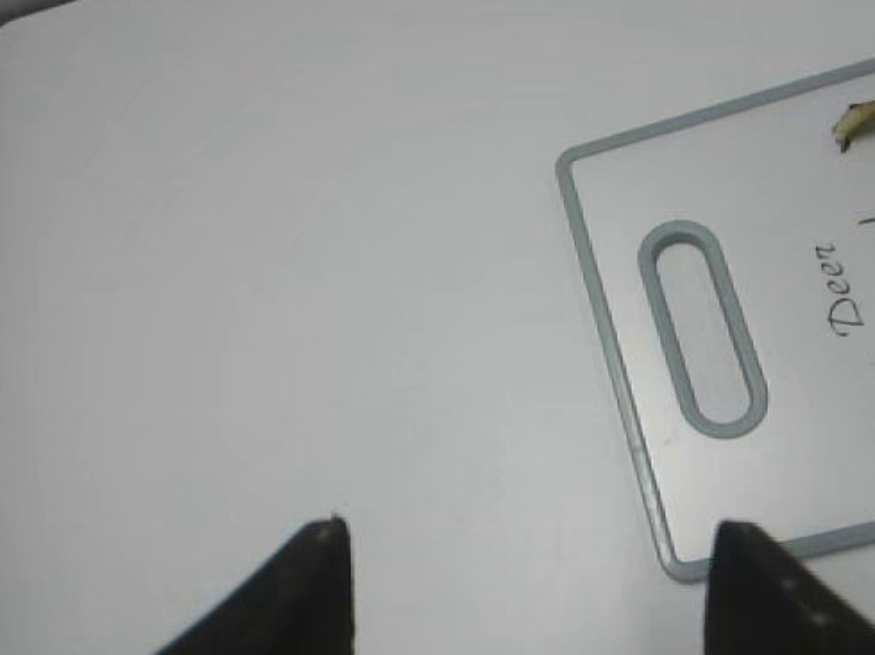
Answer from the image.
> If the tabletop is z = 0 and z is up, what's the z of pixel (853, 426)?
about 0.000 metres
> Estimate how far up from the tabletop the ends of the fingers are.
about 0.295 metres
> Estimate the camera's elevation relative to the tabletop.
about 0.417 metres
